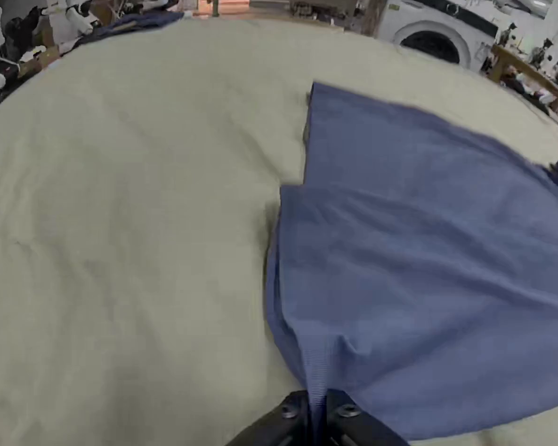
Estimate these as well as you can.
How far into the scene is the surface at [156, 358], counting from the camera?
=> That's 12.4 cm.
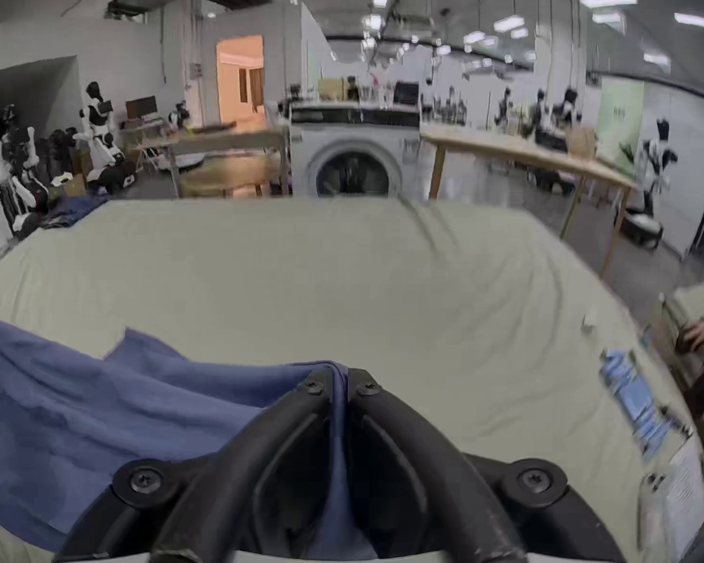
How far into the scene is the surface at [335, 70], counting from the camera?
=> That's 572.2 cm.
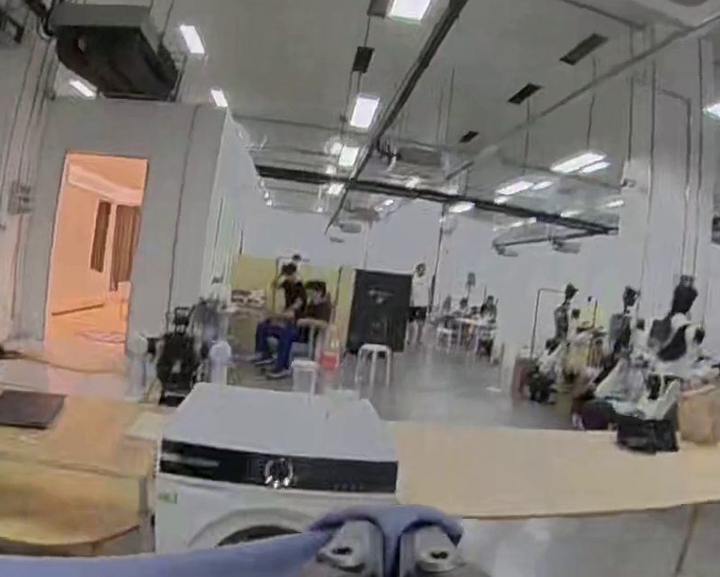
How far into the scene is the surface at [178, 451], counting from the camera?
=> That's 112.5 cm.
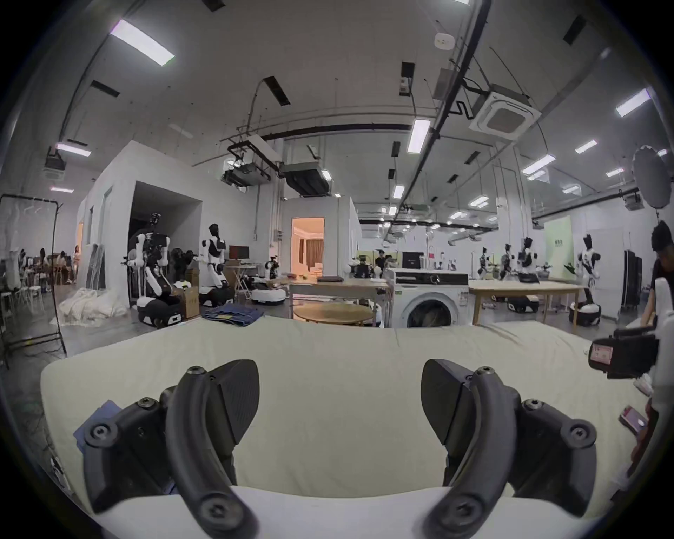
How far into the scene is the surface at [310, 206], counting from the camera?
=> That's 647.6 cm.
